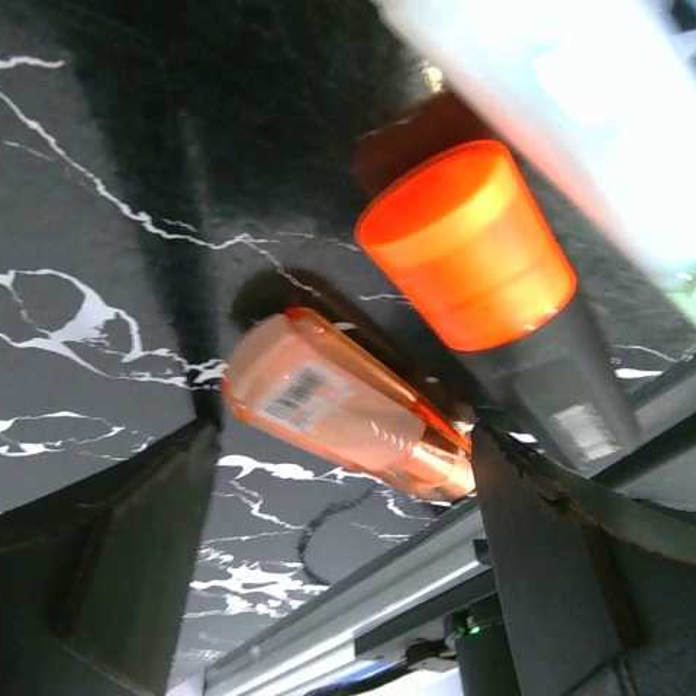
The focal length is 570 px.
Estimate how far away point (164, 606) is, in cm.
10.5
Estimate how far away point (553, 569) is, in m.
0.088
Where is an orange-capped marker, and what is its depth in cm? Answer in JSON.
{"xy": [460, 235], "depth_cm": 8.6}
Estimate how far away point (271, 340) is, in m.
0.116
